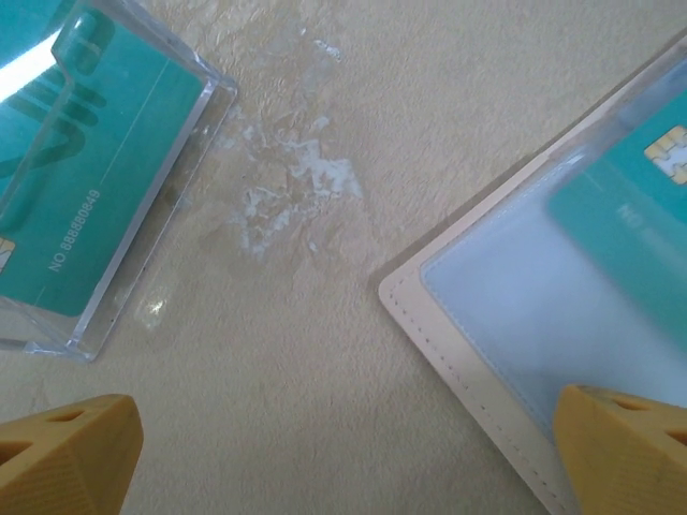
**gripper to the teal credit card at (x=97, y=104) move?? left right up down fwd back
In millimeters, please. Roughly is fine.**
left by 74; up by 58; forward by 61

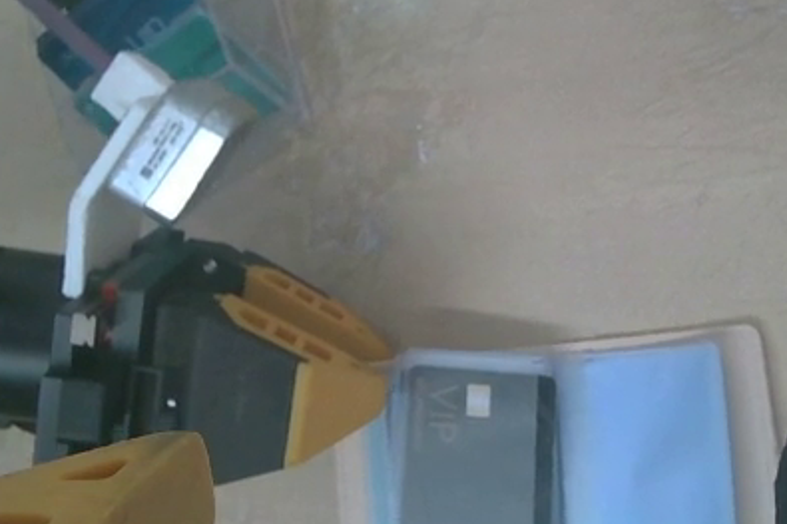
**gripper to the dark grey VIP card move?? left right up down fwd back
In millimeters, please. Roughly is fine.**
left by 7; down by 161; forward by 128

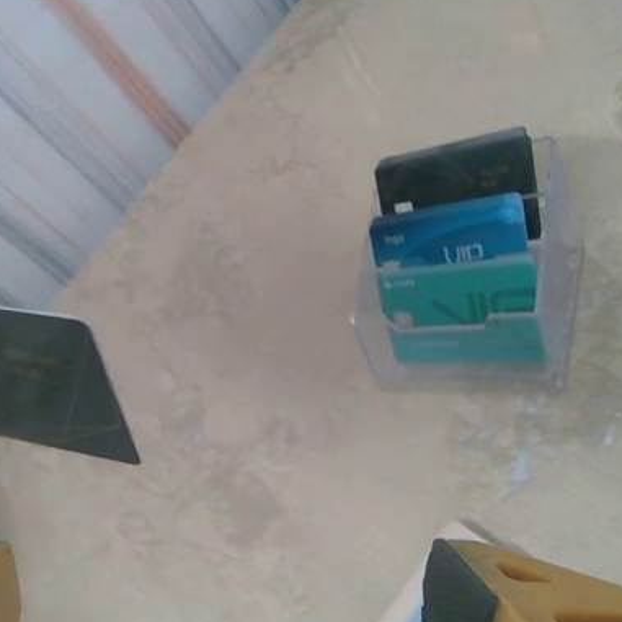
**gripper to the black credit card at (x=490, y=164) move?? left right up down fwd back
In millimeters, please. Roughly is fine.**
right by 141; up by 2; forward by 283

